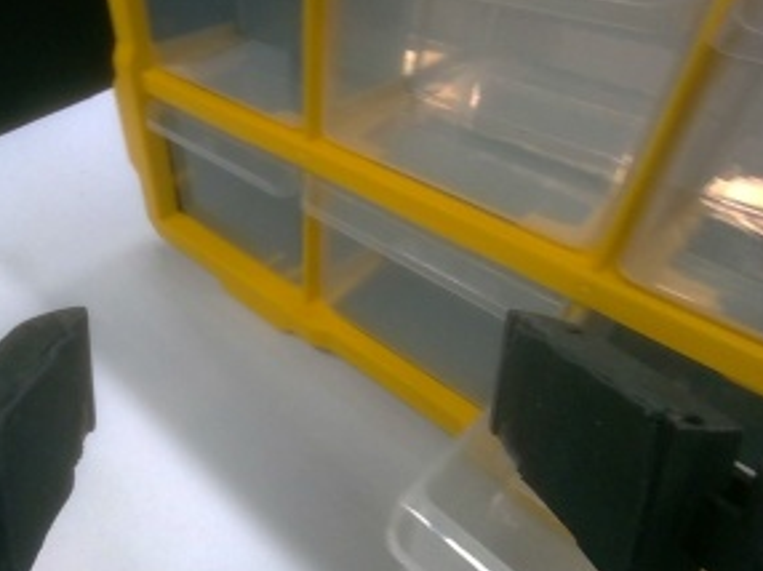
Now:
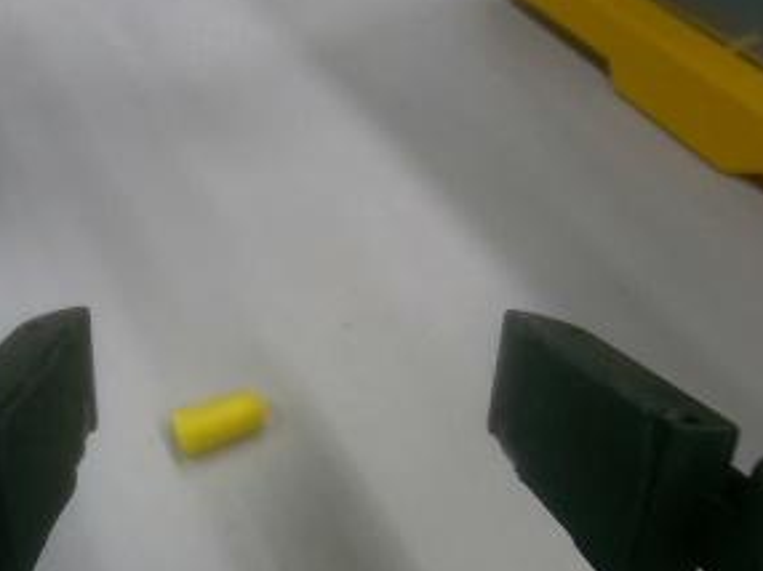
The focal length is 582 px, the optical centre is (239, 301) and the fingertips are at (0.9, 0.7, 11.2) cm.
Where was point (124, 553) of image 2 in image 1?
out of view
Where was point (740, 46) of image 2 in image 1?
[270, 263]
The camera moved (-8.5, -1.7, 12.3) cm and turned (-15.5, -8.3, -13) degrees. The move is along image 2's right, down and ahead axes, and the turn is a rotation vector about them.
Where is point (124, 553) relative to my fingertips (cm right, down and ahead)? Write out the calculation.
Same point in image 1: out of view, so can't triangulate
Depth ≈ 14.1 cm
Right of the camera = (x − centre x) × depth / focal length = (124 − 239) × 14.1 / 582 = -2.8 cm
Down from the camera = (y − centre y) × depth / focal length = (553 − 301) × 14.1 / 582 = 6.1 cm
Offset = (right, down, depth) − fingertips = (-2.8, 6.1, 14.1) − (0.9, 0.7, 11.2) = (-3.7, 5.4, 2.9) cm
Between the fingers? no
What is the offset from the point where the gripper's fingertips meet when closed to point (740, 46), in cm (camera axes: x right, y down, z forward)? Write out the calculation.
Same point in image 1: (270, 263)
Lens distortion: small
With the camera's turn undone = (270, 263) rotated by (15.5, 8.3, 13) degrees = (387, 115)
Shift in x = 387 − 740 = -353 px
Pixels from centre = 387 − 239 = 148 px
Depth = (focal length × move right − pixels from centre × move ahead) / shift = (582 × (-8.5) − 148 × 12.3) / (-353) = (-4947 − 1820.4) / (-353) = -6767.4 / (-353) = 19.2 cm
Right of the camera ≈ 16.7 cm
Down from the camera ≈ -8.5 cm
Offset = (right, down, depth) − fingertips = (16.7, -8.5, 19.2) − (0.9, 0.7, 11.2) = (15.8, -9.2, 8.0) cm
Between the fingers? no
